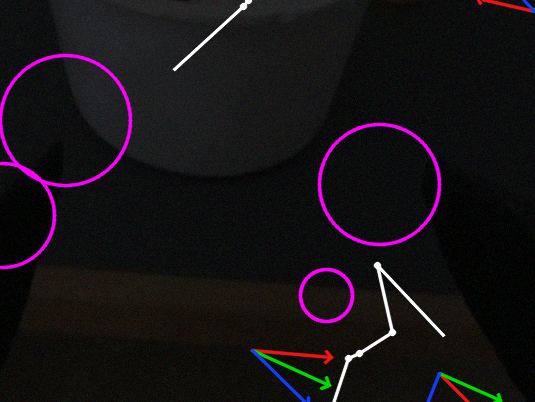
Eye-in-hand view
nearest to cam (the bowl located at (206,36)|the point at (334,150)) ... bowl located at (206,36)
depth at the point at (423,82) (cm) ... 39.7
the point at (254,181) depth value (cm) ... 28.8
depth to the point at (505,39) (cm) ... 47.3
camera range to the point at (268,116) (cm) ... 26.0
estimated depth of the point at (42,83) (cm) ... 31.2
